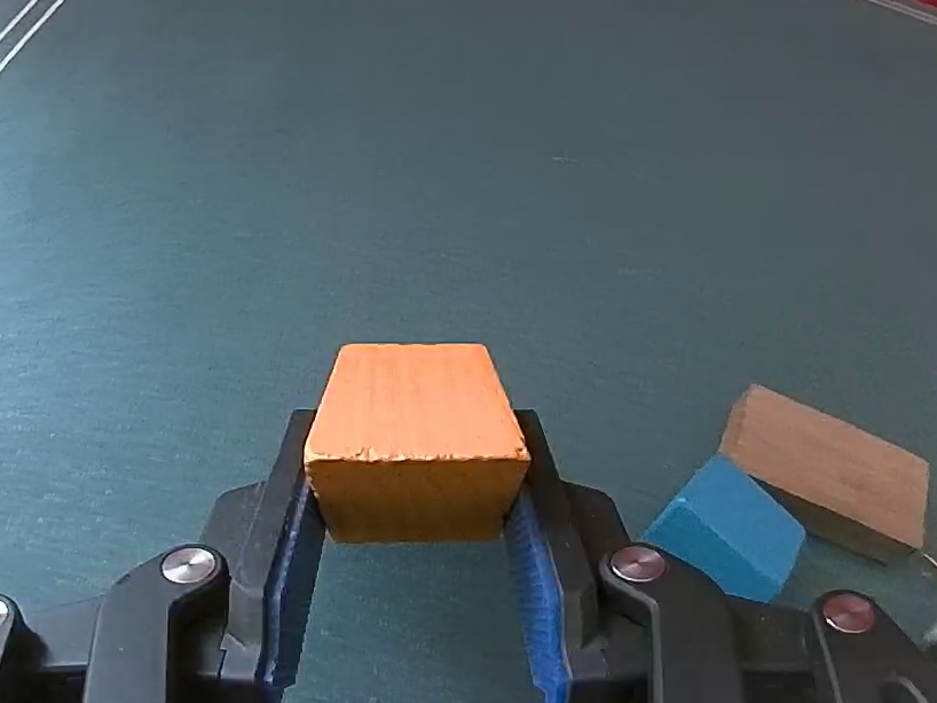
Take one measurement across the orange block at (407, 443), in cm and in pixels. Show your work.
Actual size ≈ 3.0 cm
Edges: (306, 443), (524, 443)
Size in pixels = 524 - 306 = 218 px
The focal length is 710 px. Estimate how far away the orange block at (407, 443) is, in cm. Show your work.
Distance = focal length * actual size / size in pixels = 710 * 3.0 / 218 = 9.8 cm
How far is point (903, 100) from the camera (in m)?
0.317
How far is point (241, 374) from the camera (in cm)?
16.3
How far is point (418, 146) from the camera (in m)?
0.233
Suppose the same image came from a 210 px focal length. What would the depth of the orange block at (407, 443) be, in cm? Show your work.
Distance = focal length * actual size / size in pixels = 210 * 3.0 / 218 = 2.9 cm
